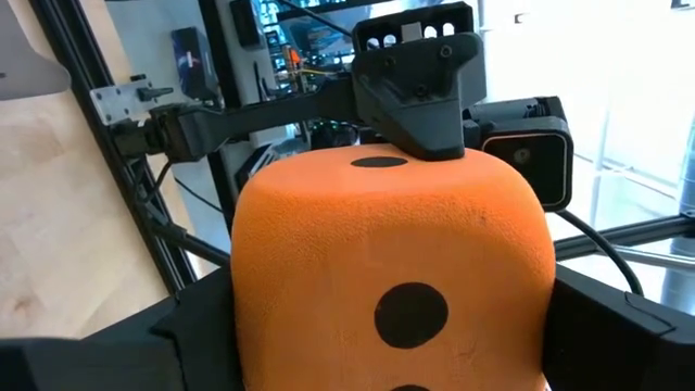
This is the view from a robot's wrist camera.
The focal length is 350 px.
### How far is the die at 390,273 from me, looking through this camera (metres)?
About 0.07 m.

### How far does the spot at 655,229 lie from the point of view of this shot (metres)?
About 0.68 m.

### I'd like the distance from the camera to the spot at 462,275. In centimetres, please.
About 7 cm.

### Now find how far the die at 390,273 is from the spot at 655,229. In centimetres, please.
About 84 cm.

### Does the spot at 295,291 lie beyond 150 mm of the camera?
No.

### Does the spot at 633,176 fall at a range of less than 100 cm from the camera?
No.

